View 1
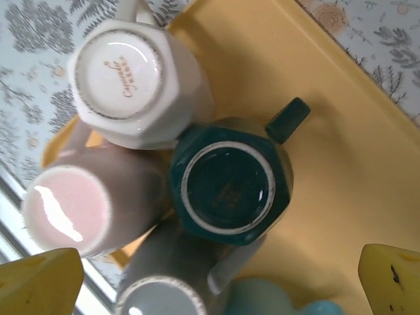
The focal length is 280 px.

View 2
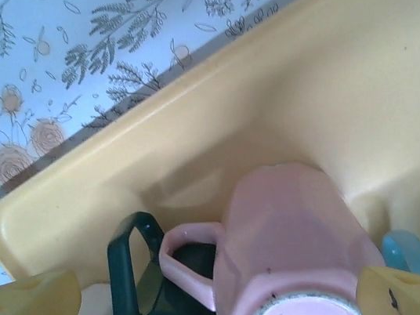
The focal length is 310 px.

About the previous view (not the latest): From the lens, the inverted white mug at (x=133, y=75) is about 143 mm away.
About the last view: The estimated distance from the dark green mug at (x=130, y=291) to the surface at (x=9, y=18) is 201 mm.
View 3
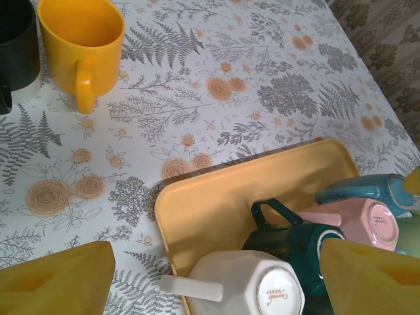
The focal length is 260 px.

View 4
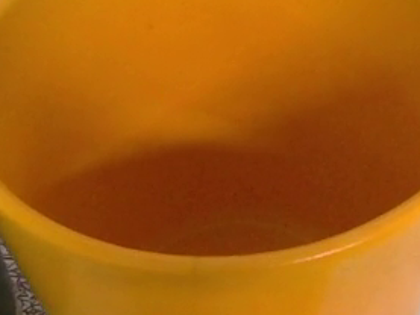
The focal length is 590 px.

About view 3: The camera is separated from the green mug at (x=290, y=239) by 265 mm.
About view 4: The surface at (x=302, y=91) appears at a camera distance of 129 mm.
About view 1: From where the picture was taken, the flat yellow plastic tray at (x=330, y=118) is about 240 mm away.
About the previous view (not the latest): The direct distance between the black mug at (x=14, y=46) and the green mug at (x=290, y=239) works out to 316 mm.
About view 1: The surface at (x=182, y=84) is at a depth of 146 mm.
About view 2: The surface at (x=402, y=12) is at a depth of 173 mm.
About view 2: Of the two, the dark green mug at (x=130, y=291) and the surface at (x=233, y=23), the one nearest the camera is the dark green mug at (x=130, y=291).
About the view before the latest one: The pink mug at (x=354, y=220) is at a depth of 294 mm.
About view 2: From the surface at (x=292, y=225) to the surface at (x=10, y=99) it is 220 mm.
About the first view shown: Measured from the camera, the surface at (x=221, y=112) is 249 mm away.
